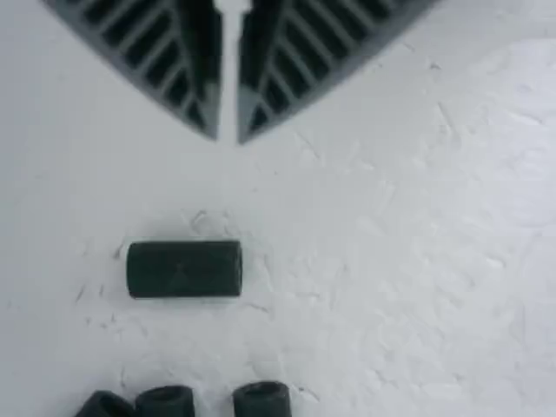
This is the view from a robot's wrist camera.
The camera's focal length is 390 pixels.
<question>I need the actual distance from the spot at column 453, row 254 to the spot at column 275, row 375, not the on-screen one. Roughly is fine.</question>
<answer>0.14 m</answer>
<question>Checking: how far is the spot at column 466, row 286 from my camera right now? Roughly is fine.</question>
<answer>0.25 m</answer>
<question>Less than 0.1 m between the lens and the spot at column 275, row 375?</question>
<answer>no</answer>
<question>The spot at column 393, row 348 — depth? Roughly is fine.</question>
<answer>0.25 m</answer>
<question>What depth does the camera see the spot at column 148, row 357 at? Roughly is fine.</question>
<answer>0.25 m</answer>
<question>How far does the camera sit from the spot at column 261, row 329? Roughly is fine.</question>
<answer>0.25 m</answer>
<question>What's the 3D distance the spot at column 393, row 348 to the spot at column 148, row 357? Roughly is fine.</question>
<answer>0.15 m</answer>
